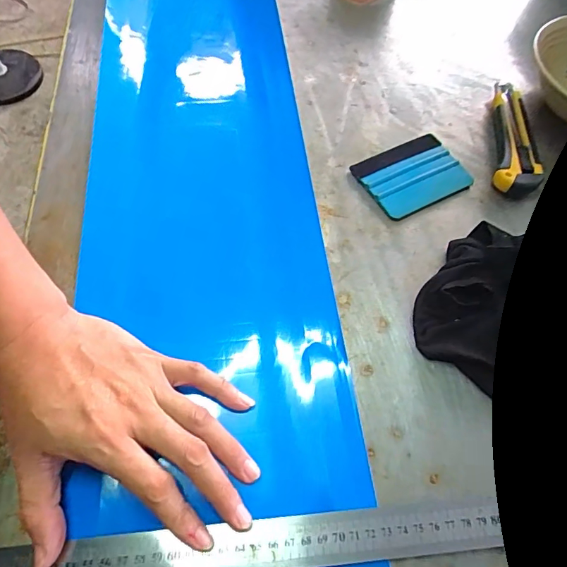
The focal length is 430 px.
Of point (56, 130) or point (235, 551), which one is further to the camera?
point (56, 130)

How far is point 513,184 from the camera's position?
0.392 meters

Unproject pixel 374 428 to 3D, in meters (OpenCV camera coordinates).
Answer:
(0.064, 0.102, 0.304)

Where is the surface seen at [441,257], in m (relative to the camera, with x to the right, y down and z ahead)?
(0.135, -0.023, 0.370)

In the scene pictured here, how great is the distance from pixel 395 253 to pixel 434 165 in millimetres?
107

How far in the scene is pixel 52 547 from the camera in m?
0.248

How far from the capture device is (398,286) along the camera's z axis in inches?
13.98

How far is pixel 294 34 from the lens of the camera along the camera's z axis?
1.669 feet

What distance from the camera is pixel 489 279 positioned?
340 mm

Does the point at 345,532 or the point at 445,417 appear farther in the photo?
the point at 445,417

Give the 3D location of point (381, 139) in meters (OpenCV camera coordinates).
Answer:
(0.098, -0.144, 0.433)

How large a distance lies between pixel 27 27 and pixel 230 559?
6.753ft

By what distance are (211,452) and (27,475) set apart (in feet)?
0.351

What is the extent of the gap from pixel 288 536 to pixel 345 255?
0.695ft

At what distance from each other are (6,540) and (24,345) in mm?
119

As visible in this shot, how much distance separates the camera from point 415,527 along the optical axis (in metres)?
0.267

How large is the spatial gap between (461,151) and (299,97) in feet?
0.577

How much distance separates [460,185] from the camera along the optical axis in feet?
1.328

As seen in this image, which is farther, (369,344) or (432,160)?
(432,160)

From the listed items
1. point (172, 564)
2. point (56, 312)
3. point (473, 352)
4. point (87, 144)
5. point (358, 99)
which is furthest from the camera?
point (358, 99)

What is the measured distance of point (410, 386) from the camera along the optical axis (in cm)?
31.8

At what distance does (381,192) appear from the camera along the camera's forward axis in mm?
395

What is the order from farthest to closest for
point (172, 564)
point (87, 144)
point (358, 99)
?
point (358, 99) > point (87, 144) > point (172, 564)
